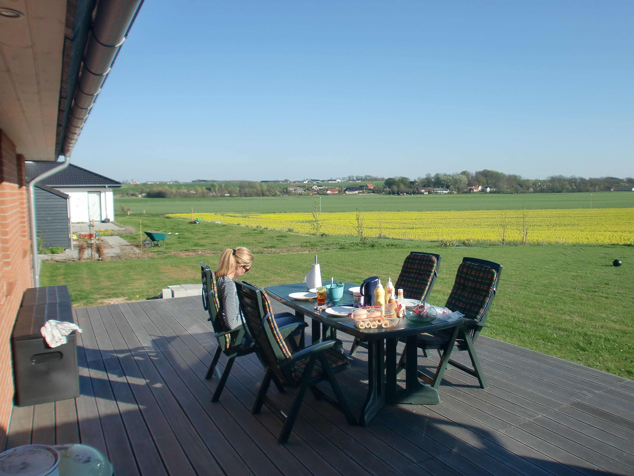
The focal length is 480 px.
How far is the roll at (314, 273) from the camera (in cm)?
468.2
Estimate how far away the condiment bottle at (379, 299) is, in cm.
362.1
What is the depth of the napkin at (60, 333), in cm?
390.9
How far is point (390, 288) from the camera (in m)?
3.667
